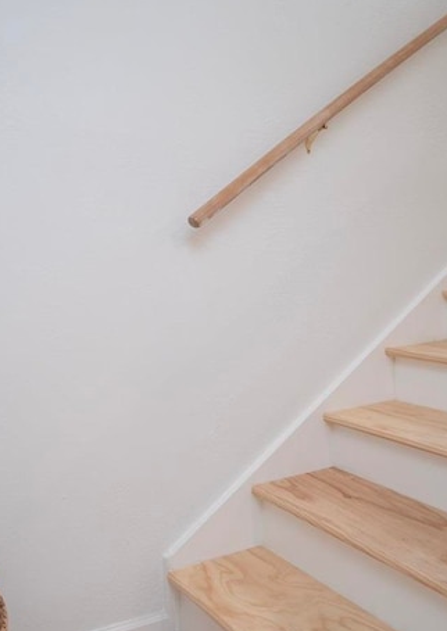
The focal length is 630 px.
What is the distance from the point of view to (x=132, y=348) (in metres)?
1.60

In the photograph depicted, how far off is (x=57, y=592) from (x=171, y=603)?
32cm

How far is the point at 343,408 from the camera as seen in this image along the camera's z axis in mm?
1978

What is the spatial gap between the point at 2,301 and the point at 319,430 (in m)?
1.02

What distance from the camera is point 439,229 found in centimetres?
219

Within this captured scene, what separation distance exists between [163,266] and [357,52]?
95 cm

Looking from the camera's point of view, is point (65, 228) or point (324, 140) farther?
point (324, 140)

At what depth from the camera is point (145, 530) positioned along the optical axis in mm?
1671

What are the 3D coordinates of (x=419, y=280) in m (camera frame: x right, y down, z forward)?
(0.65, -0.12, 2.16)

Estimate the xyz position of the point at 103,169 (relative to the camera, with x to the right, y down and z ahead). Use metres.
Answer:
(-0.30, -0.36, 1.51)

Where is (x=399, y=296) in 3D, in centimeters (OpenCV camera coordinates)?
(57, -7, 212)

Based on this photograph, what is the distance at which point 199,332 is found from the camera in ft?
5.59

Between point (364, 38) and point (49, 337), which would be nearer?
point (49, 337)

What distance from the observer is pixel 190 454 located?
1.72 m

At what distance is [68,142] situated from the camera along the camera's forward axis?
4.77ft

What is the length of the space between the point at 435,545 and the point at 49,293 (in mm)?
1023

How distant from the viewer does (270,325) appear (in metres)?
1.83

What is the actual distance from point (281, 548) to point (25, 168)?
1.21 meters

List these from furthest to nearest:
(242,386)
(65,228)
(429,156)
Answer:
(429,156)
(242,386)
(65,228)

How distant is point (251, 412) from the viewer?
1.81m

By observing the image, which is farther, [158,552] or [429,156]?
[429,156]

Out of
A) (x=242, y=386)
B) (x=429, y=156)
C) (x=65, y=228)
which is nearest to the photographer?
(x=65, y=228)

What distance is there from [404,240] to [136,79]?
1.05 metres
